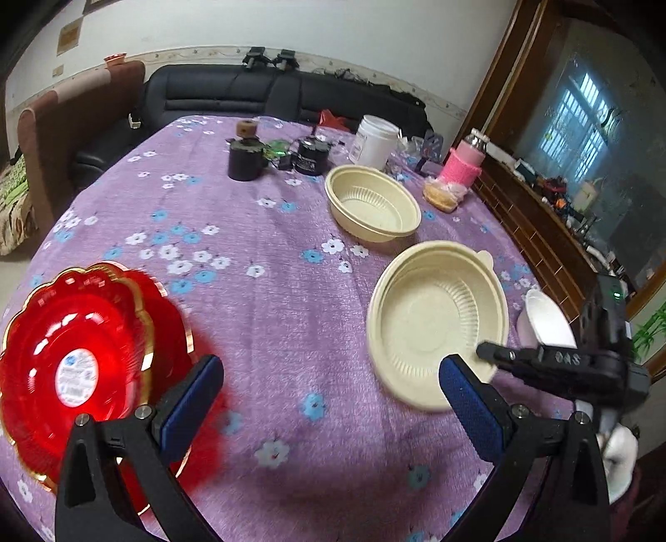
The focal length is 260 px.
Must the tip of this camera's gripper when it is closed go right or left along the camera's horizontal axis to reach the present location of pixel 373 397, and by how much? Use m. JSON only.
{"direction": "right", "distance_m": 0.036}

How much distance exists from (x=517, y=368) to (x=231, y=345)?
0.849 ft

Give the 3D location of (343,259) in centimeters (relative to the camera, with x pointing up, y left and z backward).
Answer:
(2.4, -1.3, -29.7)

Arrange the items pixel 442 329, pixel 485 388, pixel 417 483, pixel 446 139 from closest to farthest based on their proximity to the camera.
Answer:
pixel 485 388, pixel 417 483, pixel 442 329, pixel 446 139

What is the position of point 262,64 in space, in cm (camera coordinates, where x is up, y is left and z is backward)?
(124.7, 40.6, -104.7)

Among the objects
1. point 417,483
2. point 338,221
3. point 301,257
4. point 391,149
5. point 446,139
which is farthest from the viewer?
point 446,139

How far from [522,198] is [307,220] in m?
1.108

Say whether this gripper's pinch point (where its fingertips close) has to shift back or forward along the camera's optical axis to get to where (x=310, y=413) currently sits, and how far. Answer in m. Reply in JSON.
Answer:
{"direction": "forward", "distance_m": 0.052}

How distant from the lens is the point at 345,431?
180mm

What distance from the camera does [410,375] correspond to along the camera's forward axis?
20.1 centimetres

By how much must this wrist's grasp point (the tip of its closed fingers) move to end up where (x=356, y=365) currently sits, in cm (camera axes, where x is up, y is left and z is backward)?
(-4.2, -2.2, -9.3)

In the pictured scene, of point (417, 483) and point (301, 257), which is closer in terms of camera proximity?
point (417, 483)

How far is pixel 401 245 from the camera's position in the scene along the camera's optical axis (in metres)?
0.361

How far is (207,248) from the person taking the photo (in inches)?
10.29

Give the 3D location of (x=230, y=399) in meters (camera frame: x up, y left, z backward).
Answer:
(-0.092, 0.079, -0.172)

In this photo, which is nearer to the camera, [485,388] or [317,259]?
[485,388]

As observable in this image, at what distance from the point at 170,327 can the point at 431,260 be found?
0.221 meters

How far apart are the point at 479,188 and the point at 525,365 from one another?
1.355 metres

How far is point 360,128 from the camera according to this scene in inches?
18.24

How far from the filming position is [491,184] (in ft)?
3.620

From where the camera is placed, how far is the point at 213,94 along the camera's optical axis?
3.320 ft

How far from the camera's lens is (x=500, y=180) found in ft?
3.390

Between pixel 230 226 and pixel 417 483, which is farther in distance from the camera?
pixel 230 226

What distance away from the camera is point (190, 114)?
3.378ft

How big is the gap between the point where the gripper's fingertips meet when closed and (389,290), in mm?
98

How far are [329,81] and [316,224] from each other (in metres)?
1.349

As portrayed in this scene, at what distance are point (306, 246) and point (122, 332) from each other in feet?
0.738
